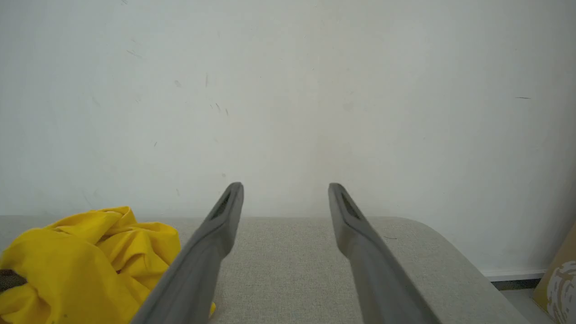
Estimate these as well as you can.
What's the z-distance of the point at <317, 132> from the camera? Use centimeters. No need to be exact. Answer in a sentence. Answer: The point at <317, 132> sits 50 cm from the camera.
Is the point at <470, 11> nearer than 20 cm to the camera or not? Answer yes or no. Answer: no
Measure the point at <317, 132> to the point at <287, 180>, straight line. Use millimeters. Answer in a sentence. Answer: The straight-line distance between the point at <317, 132> and the point at <287, 180> is 137 mm.
